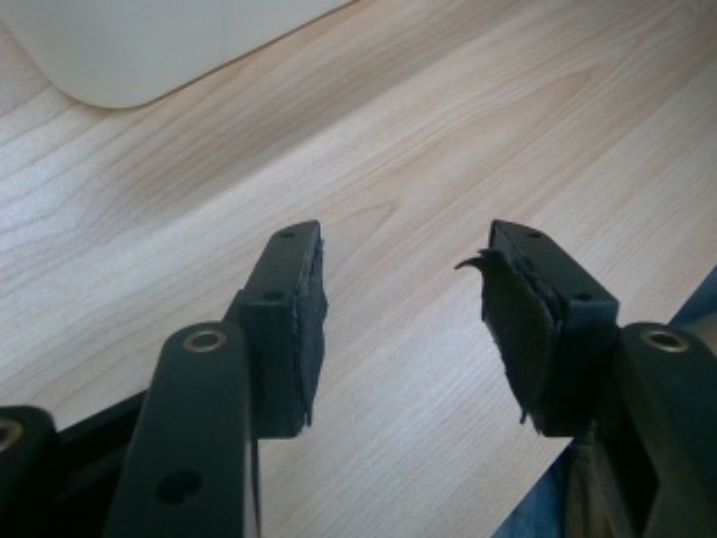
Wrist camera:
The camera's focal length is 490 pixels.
depth of the spot at pixel [92, 433]: 2.7 inches
estimated depth of the spot at pixel [343, 451]: 7.0 inches
the spot at pixel [487, 218] z-depth: 8.6 inches
depth of the spot at pixel [113, 63]: 6.1 inches
sensor-to-spot at pixel [377, 480] distance: 7.0 inches
